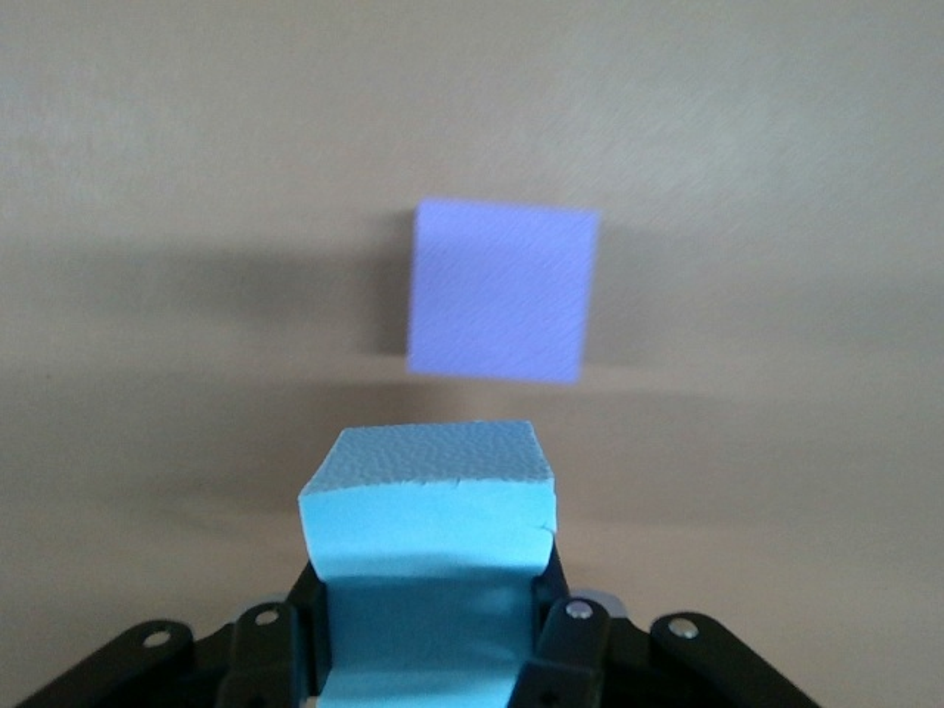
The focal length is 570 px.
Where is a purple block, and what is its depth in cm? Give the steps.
Pixel: (503, 272)
Opposite edges: (412, 284), (589, 298)
Size in the image = sqrt((589 - 412)**2 + (298 - 284)**2) = 178 px
Physical size ~ 6.0 cm
Depth = focal length * physical size / size in the image = 570 * 6.0 / 178 = 19.2 cm
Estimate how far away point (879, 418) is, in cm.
26.8
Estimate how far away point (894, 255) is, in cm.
25.0
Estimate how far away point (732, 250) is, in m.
0.249
